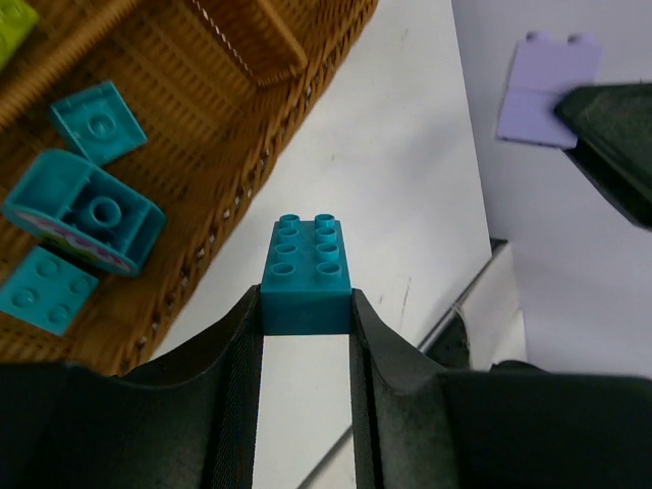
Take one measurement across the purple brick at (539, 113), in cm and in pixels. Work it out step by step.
Actual size ~ 2.0 cm
Endpoints: (535, 143), (543, 93)
Size in pixels = sqrt((543 - 535)**2 + (143 - 93)**2) = 51 px
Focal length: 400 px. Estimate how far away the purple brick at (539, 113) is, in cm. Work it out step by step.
Distance from the camera = focal length * actual size / size in pixels = 400 * 2.0 / 51 = 15.7 cm
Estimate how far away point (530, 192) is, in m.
0.583
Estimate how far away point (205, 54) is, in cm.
25.6
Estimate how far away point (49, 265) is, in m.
0.184
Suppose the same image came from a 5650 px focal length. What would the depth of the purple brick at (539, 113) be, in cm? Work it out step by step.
Distance from the camera = focal length * actual size / size in pixels = 5650 * 2.0 / 51 = 221.6 cm
